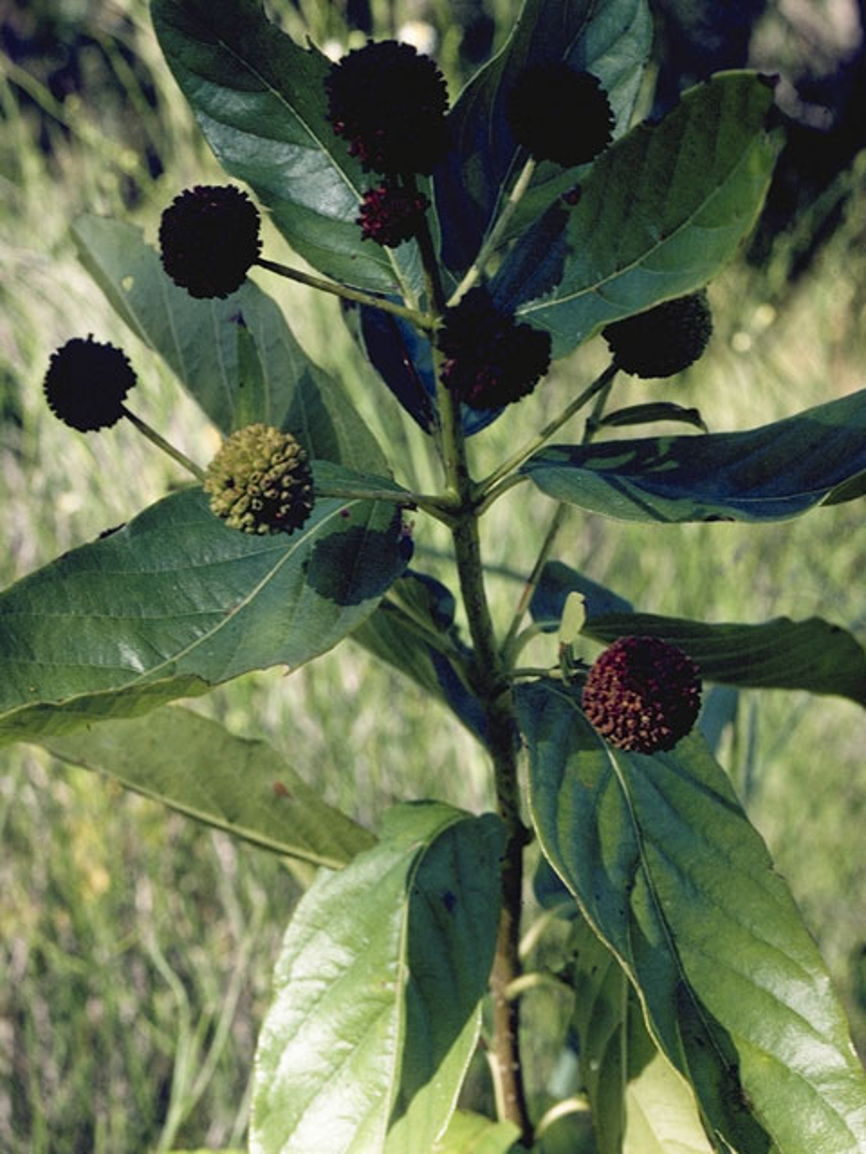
What width must the gripper clear to close on the branching stem near (349,293)?
0.2 cm
What width must the gripper clear to close on the black seed ball near (390,107)?
2.1 cm
What width must the gripper clear to close on the main stem near (500,727)?
0.4 cm
